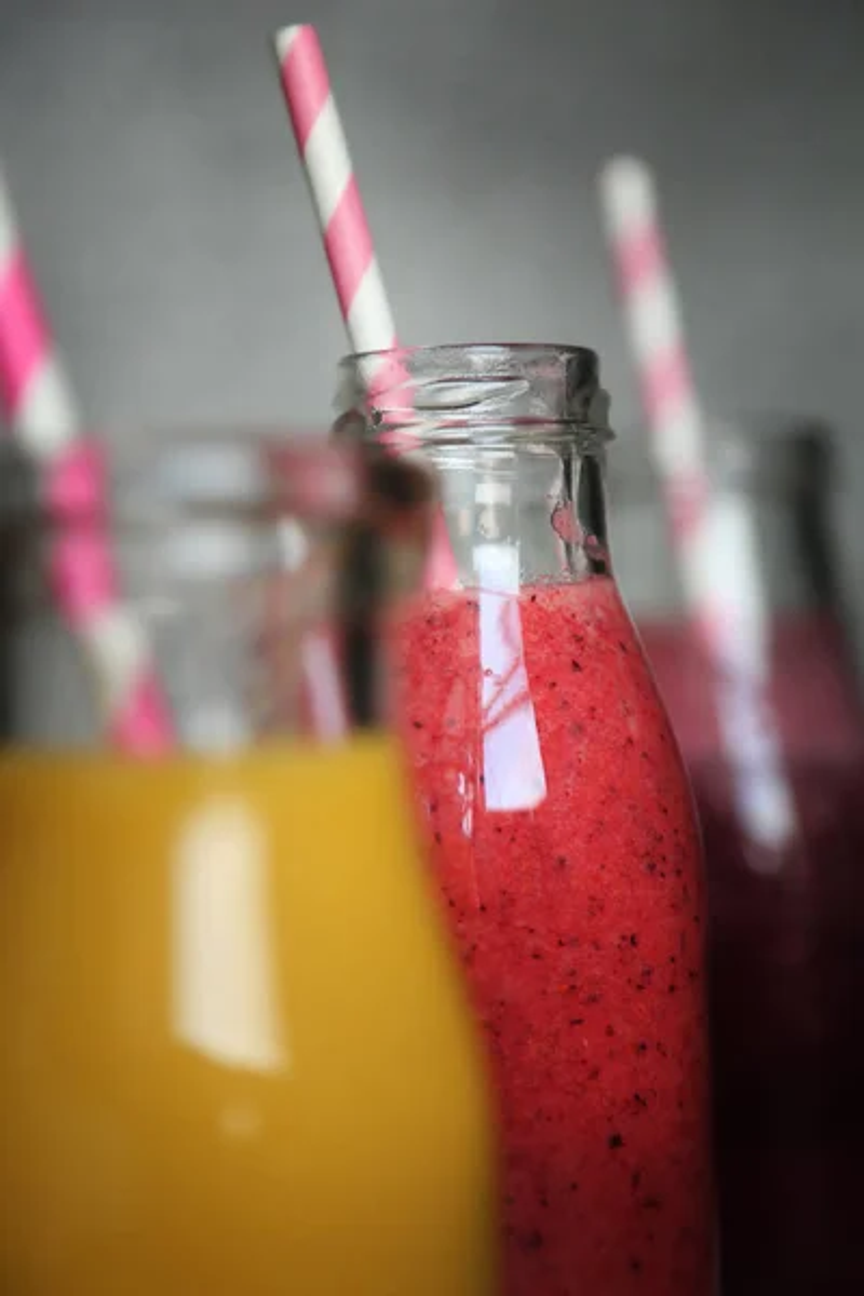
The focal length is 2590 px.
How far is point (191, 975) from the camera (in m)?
0.30
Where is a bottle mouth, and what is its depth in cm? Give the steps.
Location: (478, 392)
Edge pixels: (340, 389), (608, 396)
Span in pixels = sqrt((608 - 340)**2 + (396 - 389)**2) = 268 px
Actual span ~ 4.1 cm
Distance = focal length * actual span / span in pixels = 2590 * 4.1 / 268 = 39.6 cm
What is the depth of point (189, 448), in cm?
31.4
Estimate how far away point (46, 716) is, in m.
0.32
